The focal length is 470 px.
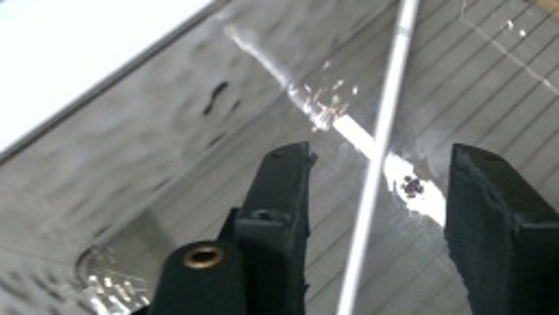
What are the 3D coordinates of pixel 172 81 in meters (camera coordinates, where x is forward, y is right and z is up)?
(0.171, -0.037, 0.027)

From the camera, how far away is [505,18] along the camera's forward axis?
0.704 ft

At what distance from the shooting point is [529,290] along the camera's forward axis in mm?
70

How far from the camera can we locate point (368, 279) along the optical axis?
7.39 inches

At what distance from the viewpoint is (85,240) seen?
20.8cm

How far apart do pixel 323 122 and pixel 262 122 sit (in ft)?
0.093

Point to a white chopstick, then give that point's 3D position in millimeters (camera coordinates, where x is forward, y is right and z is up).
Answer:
[379, 155], at (203, 44, 1)

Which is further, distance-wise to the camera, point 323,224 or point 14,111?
point 14,111

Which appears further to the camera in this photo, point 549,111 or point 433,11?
point 433,11

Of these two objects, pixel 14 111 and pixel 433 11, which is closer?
pixel 433 11

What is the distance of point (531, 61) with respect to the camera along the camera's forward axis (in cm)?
20.5

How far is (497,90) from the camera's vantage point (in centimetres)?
20.4

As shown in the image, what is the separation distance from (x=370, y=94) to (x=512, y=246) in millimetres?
152

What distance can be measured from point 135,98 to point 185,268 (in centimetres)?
10.8

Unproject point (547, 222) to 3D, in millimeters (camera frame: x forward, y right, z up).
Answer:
(67, 40, -10)

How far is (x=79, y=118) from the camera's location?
15.5 centimetres

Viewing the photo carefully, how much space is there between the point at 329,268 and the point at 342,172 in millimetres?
41

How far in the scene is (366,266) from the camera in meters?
0.189
